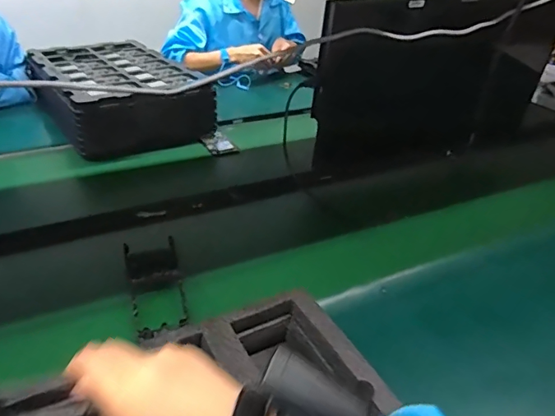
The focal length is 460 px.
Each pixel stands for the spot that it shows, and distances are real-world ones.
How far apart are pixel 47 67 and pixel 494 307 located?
112.1 cm

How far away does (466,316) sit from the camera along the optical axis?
2.208 ft

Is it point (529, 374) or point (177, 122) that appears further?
point (177, 122)

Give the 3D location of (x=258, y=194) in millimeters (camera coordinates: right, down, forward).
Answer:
(-39, -28, 940)

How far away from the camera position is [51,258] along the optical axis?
699 millimetres

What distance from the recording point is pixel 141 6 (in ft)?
5.131

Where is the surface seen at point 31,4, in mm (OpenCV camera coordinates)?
(-734, -608, 1330)

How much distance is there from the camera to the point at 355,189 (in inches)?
44.19

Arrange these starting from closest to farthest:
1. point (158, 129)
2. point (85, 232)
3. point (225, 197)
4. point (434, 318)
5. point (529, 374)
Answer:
point (529, 374) < point (434, 318) < point (85, 232) < point (225, 197) < point (158, 129)

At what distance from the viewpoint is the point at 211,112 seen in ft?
3.574

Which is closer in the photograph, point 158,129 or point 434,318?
point 434,318

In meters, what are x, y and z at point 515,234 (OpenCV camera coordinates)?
(0.389, 0.044, 0.793)

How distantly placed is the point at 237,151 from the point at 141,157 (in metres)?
0.217

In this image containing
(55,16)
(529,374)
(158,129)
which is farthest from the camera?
(55,16)

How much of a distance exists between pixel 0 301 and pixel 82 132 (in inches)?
16.94

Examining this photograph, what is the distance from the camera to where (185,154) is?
104.3 cm

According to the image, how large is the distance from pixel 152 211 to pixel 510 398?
591mm

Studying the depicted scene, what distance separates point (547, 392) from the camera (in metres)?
0.590

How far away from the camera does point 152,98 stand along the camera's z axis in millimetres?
984

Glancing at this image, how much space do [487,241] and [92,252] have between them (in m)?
0.626

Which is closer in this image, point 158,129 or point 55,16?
point 158,129

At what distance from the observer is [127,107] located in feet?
3.189
